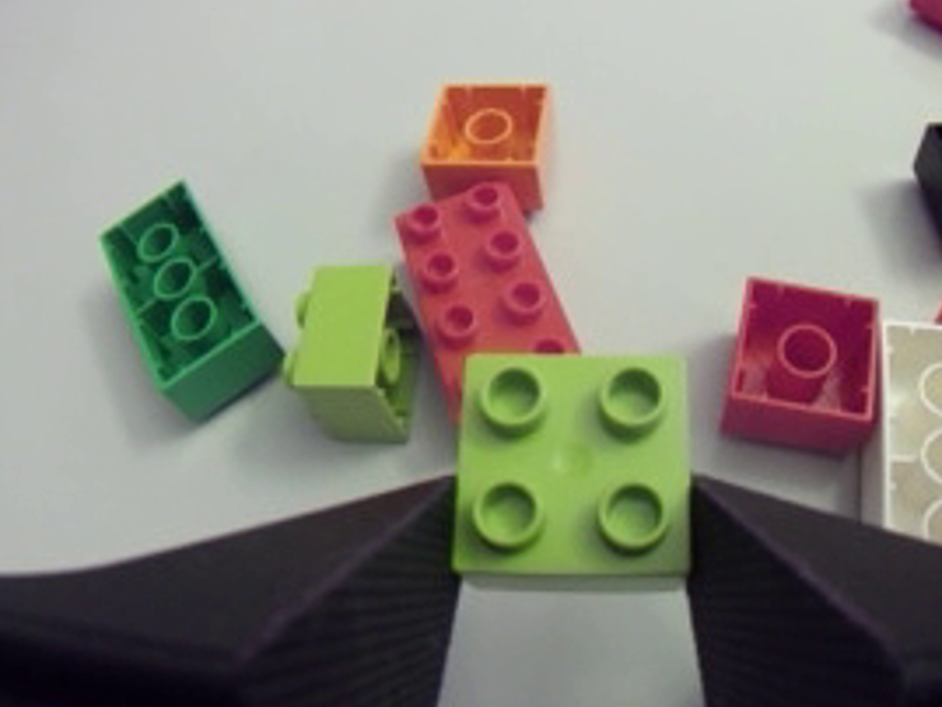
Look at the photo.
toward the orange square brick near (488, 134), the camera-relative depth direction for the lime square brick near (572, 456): farther
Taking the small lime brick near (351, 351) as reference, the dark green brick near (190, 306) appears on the left side in the photo.
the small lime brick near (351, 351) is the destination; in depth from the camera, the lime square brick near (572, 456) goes farther
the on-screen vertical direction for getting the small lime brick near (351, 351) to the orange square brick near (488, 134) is up
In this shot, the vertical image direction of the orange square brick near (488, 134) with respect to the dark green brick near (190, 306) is up.
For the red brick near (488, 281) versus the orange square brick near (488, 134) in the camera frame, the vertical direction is down.
